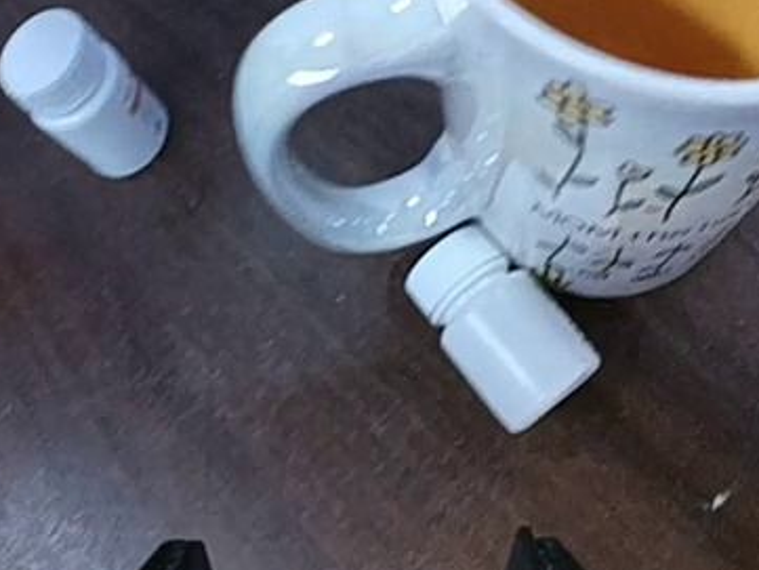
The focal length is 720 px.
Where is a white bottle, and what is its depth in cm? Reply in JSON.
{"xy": [64, 72], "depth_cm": 18.6}
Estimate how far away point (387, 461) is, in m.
0.188
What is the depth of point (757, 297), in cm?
18.4
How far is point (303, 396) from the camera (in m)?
0.200
